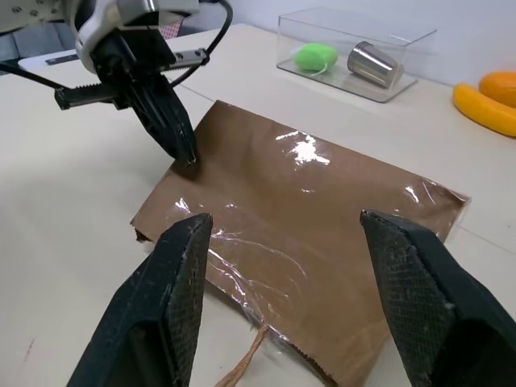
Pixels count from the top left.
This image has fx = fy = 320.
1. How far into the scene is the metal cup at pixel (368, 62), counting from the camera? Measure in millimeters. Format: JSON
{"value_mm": 578}
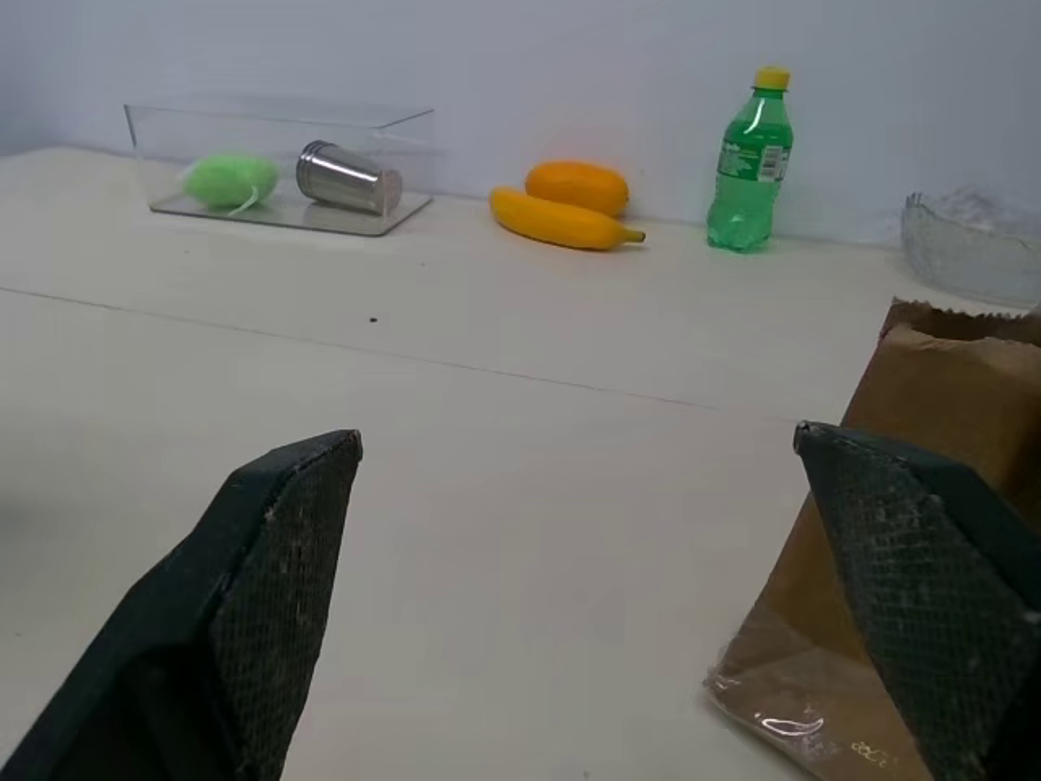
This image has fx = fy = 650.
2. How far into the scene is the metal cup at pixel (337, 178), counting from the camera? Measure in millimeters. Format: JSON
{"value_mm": 622}
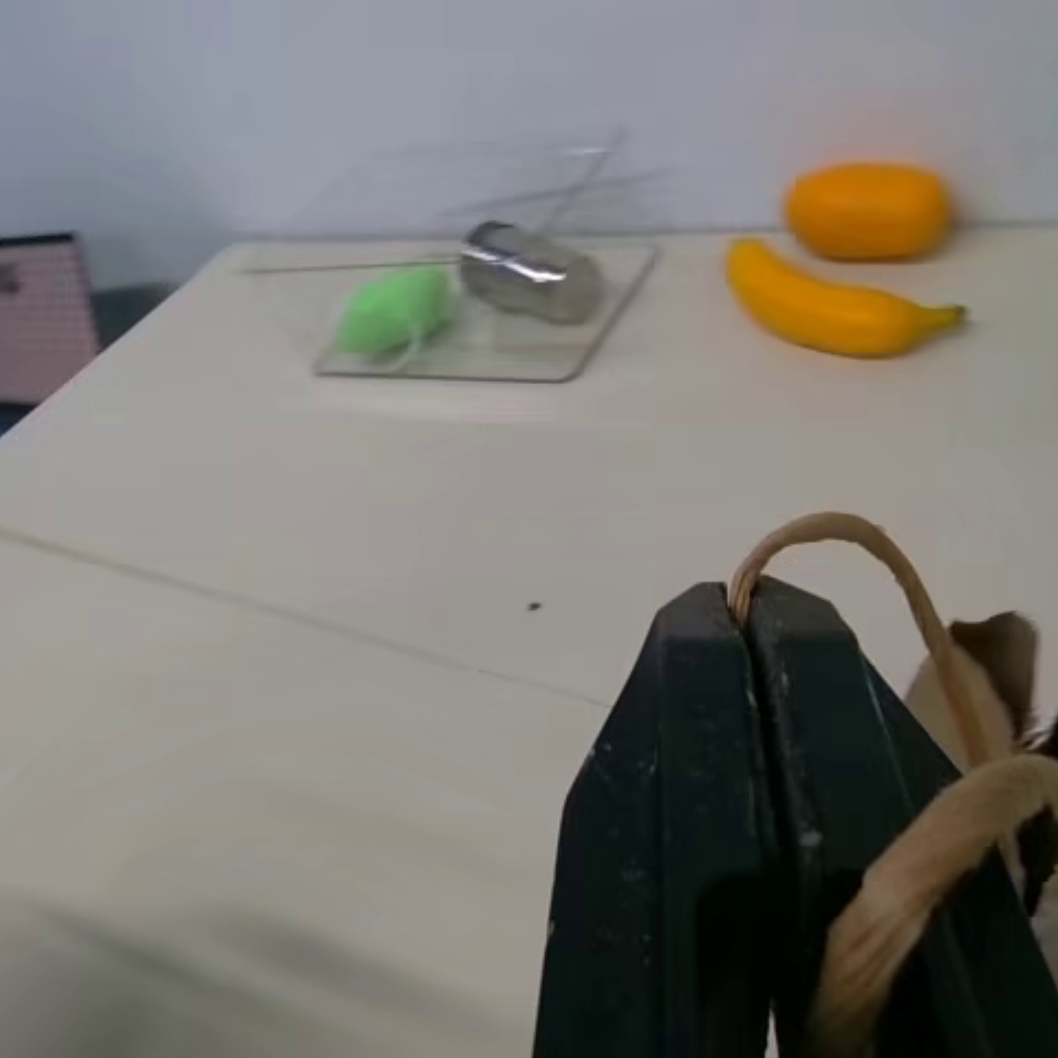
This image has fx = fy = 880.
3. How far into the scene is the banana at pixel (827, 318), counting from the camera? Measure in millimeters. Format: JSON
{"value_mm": 512}
